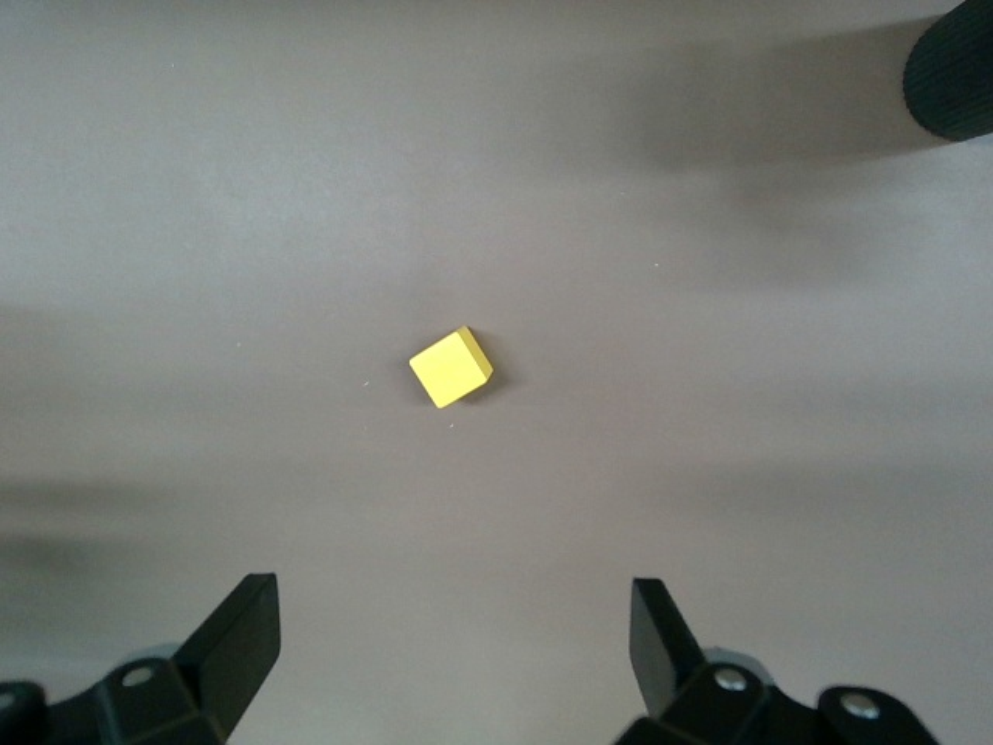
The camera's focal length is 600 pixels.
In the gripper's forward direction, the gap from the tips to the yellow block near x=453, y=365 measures 33.9 centimetres.
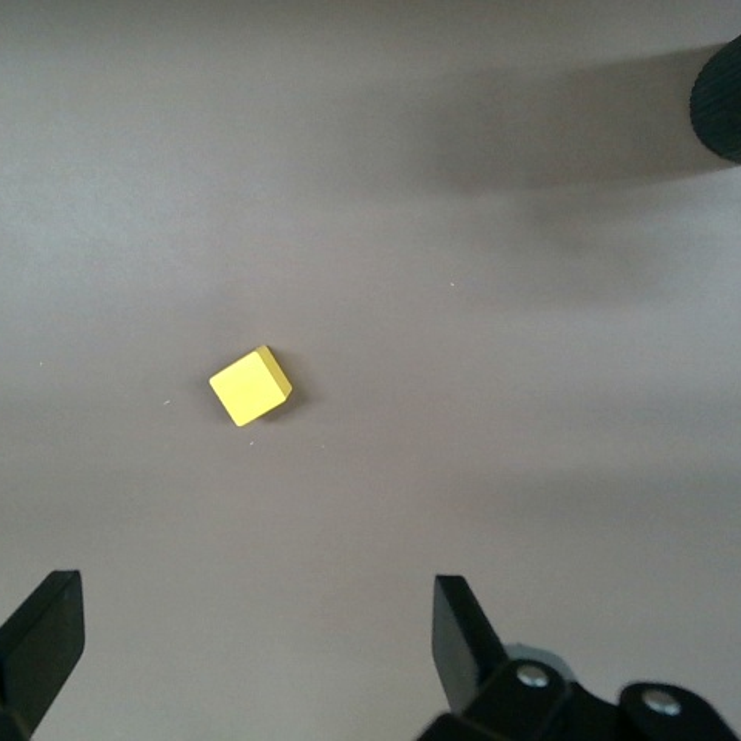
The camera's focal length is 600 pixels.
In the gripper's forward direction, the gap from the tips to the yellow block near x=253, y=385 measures 34.1 centimetres.
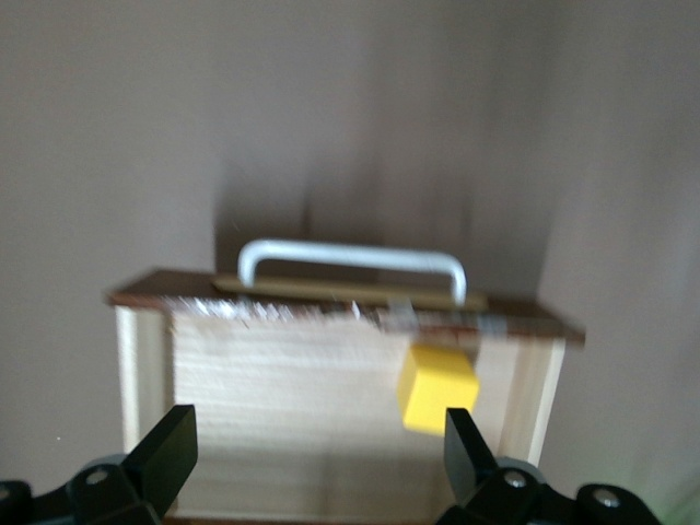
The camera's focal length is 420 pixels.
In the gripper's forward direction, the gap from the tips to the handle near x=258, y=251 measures 15.0 centimetres.
